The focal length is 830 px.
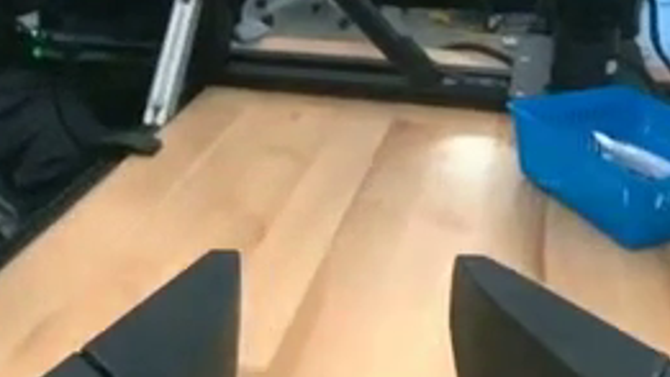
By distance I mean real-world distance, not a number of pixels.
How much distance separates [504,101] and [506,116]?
15mm

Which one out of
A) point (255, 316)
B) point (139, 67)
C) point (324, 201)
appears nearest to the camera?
point (255, 316)

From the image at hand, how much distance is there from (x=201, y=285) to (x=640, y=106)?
24.91 inches

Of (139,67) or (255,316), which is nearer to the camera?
(255,316)

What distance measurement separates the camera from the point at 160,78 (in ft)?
2.50

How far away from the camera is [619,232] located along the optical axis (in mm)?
562

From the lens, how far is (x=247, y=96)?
2.677ft

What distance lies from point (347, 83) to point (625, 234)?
335 mm

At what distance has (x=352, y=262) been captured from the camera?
0.54 meters

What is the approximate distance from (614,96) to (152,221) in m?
0.38

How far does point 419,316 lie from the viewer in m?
0.49

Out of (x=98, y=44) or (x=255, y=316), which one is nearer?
(x=255, y=316)

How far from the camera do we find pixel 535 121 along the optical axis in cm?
62.1

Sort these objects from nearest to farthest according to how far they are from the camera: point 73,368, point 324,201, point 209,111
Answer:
point 73,368
point 324,201
point 209,111

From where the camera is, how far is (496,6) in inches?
42.88

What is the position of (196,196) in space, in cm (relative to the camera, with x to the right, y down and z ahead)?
(-10.4, 0.5, 62.0)

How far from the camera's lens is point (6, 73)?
2.966ft

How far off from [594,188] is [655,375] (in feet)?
1.72

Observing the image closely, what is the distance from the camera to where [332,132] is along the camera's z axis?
73.7 centimetres

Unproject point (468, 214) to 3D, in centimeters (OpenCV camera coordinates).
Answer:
(9.4, 1.7, 60.3)

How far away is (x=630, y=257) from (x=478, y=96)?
0.27 m

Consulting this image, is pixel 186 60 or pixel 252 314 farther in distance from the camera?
pixel 186 60

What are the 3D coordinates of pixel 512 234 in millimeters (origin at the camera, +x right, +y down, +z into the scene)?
(119, 31, 577)
